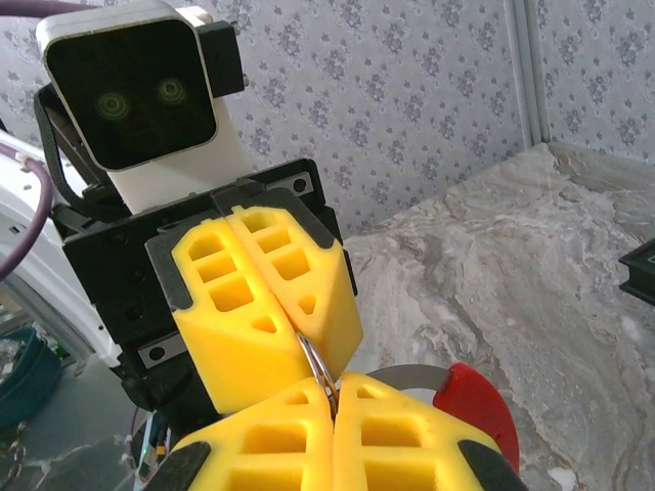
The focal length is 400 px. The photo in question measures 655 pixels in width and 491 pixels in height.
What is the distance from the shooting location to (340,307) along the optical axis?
0.350ft

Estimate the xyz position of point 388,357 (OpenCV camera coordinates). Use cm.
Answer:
(7.4, 13.9, 49.6)

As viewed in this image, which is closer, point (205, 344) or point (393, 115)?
point (205, 344)

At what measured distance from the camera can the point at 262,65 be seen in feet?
2.19

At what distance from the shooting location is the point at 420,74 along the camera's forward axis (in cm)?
74.1

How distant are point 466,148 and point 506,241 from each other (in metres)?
0.31

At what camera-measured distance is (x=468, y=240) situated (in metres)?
0.63

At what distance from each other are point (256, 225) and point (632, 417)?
0.39 metres

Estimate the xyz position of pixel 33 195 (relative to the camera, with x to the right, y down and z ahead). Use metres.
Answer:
(-0.220, -0.037, 0.294)

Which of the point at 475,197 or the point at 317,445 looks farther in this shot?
the point at 475,197

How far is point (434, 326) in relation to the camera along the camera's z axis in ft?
1.67

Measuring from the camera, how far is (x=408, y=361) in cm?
48.0

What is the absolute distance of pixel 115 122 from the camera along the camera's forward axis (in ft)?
0.41

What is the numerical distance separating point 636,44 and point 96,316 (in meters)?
0.80

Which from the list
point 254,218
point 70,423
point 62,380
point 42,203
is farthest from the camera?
point 62,380

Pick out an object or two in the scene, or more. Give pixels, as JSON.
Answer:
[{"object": "keyring", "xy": [316, 362]}]

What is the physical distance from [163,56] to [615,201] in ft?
2.13

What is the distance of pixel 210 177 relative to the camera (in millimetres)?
155
